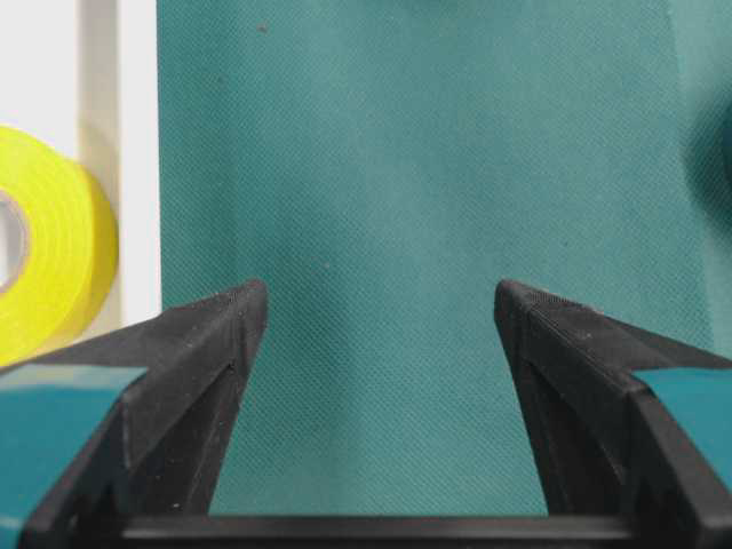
The yellow tape seen at (46, 257): less than 50 centimetres from camera?
A. No
B. Yes
B. Yes

Is the spot at pixel (376, 256) more distant from the camera than 43 centimetres?
A. Yes
B. No
B. No

Estimate depth: the spot at pixel (201, 453).
A. 13.3 centimetres
B. 3.4 centimetres
C. 8.4 centimetres
D. 5.4 centimetres
A. 13.3 centimetres

Which sits in front relative to the camera, the spot at pixel (157, 336) or the spot at pixel (113, 323)?
A. the spot at pixel (157, 336)
B. the spot at pixel (113, 323)
A. the spot at pixel (157, 336)

Camera-to-spot at pixel (217, 204) range?
A. 23.1 centimetres
B. 46.4 centimetres
A. 23.1 centimetres

